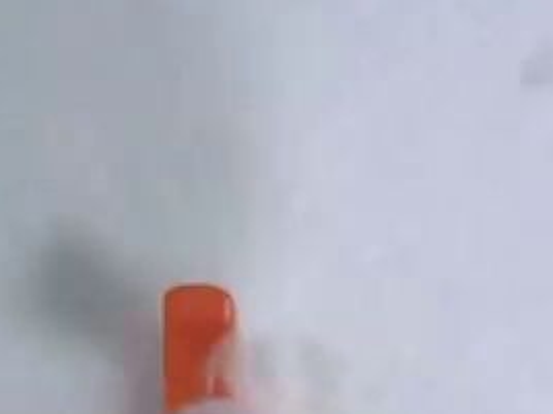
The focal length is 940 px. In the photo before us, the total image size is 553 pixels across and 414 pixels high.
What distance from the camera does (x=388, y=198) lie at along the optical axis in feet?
0.466

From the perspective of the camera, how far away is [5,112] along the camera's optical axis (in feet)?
0.424

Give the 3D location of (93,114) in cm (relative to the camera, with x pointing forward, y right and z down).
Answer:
(13.1, -2.6, -1.3)

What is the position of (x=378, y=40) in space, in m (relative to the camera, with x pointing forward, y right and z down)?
(0.137, 0.014, -0.023)

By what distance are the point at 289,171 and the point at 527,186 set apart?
36 mm

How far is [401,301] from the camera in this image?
145 mm

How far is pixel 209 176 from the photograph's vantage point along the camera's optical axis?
13.6 cm

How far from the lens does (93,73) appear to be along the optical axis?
0.428 feet

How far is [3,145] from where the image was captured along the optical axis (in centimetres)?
13.0

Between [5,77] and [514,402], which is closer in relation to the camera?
[5,77]

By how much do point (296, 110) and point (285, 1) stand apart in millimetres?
15

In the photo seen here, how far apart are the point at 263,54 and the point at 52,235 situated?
0.039 m

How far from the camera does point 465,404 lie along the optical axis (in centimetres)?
14.9

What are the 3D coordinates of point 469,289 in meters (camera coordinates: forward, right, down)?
(0.147, 0.030, 0.013)

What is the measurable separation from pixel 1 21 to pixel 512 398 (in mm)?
96

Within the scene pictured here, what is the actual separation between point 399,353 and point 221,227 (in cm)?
3.4

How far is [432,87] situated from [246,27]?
0.028 metres

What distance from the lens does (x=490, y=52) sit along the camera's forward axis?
0.461ft

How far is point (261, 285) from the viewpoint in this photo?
0.460 ft
